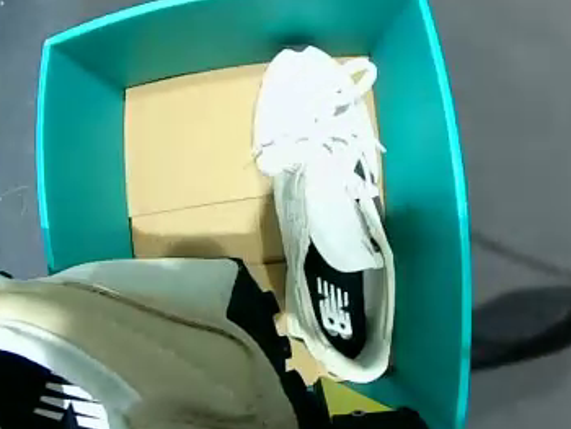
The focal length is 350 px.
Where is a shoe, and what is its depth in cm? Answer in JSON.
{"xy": [331, 224], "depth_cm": 23.2}
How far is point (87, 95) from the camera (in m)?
0.245
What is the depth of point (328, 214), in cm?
23.3
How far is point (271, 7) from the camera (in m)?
0.216
